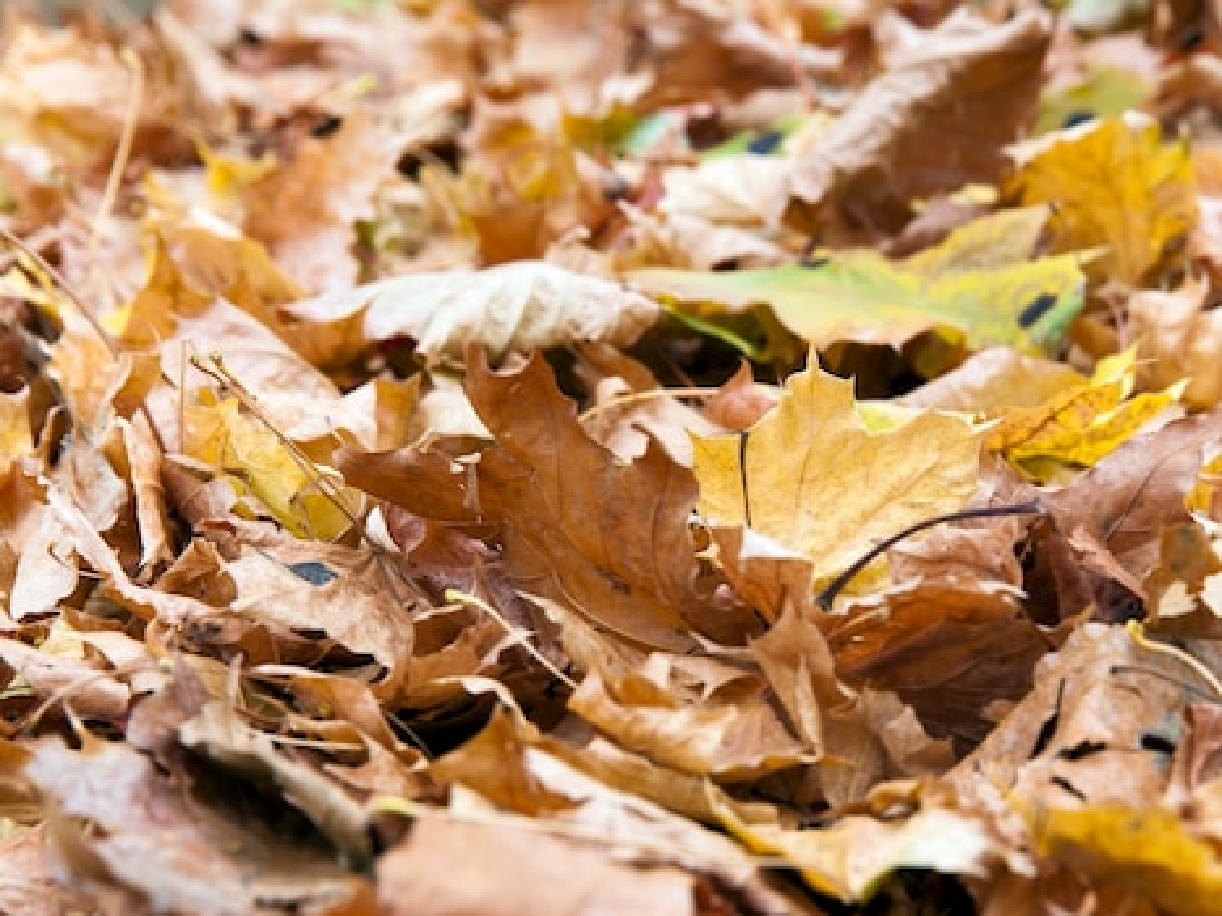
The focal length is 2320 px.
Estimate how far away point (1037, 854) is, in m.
0.468
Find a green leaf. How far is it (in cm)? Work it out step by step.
Location: (898, 294)
Edges: (637, 283), (1082, 289)
Apparent size = sqrt((1082 - 637)**2 + (289 - 283)**2) = 445 px
True size ~ 12.9 cm
Depth = focal length * true size / apparent size = 2320 * 12.9 / 445 = 67.3 cm
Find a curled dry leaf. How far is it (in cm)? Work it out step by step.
Location: (485, 310)
Edges: (286, 312), (658, 310)
Apparent size = sqrt((658 - 286)**2 + (312 - 310)**2) = 372 px
True size ~ 10.4 cm
Depth = focal length * true size / apparent size = 2320 * 10.4 / 372 = 64.9 cm
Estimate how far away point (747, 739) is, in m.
0.503
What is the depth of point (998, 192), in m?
0.752
